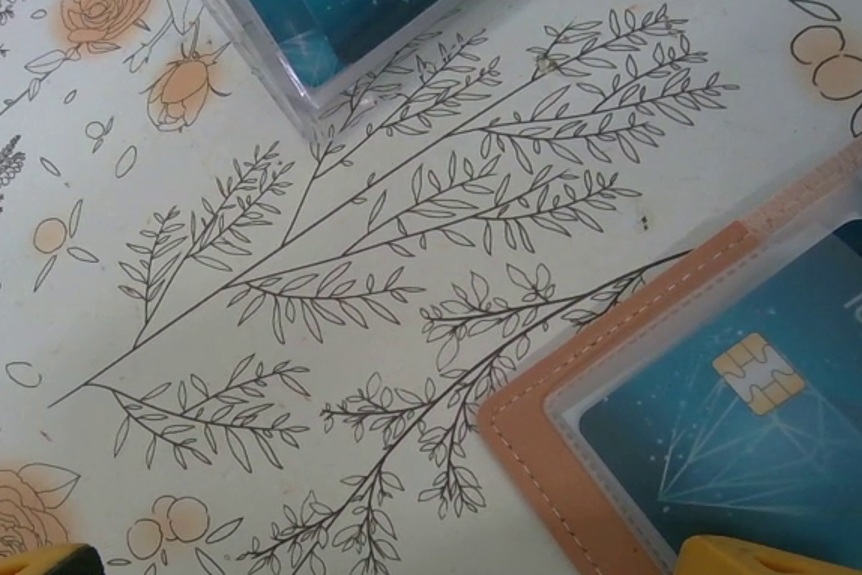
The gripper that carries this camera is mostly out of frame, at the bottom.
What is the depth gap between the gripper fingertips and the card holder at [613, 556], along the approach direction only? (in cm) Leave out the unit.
0.6
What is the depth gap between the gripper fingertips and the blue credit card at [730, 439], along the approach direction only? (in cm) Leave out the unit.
1.0
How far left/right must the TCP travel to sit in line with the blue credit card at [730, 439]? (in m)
0.055 to the right
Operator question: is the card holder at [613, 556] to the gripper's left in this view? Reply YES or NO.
NO
